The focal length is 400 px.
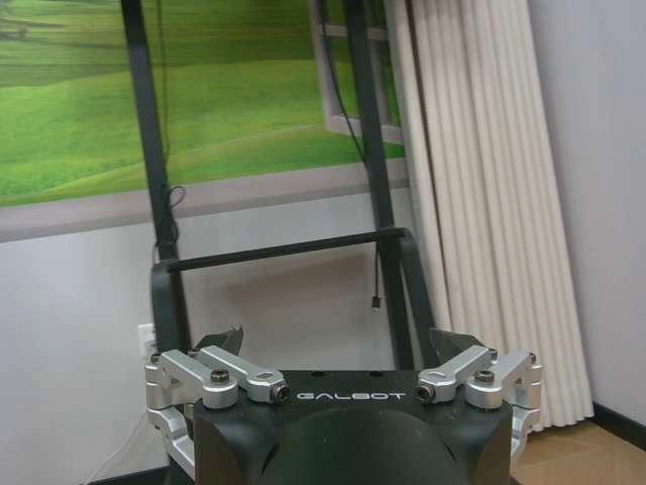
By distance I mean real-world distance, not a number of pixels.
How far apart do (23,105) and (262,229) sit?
661 millimetres

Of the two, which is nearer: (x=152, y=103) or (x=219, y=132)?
(x=152, y=103)

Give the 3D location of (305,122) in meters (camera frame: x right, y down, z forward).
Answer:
(-0.037, -0.335, 1.066)

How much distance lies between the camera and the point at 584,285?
39.99 inches

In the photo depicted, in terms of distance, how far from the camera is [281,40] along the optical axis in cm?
105.5

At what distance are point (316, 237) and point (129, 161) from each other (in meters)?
0.520

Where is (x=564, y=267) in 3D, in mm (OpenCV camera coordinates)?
(638, 53, 1018)

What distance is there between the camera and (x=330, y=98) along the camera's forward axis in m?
1.075

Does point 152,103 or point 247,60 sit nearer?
point 152,103

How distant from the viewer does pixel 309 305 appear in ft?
3.525

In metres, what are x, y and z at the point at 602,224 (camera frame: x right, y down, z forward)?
(0.680, -0.053, 0.939)

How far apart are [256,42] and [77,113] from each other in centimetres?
49.3

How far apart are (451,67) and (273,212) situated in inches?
23.03

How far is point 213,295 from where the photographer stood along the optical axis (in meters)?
1.035

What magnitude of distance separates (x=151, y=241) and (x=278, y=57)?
59.3cm

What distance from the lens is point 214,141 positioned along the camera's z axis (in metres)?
1.032

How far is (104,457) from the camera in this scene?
0.999 meters

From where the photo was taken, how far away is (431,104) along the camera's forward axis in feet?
3.197

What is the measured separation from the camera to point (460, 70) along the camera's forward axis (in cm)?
98.6

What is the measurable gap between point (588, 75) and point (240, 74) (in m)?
0.847
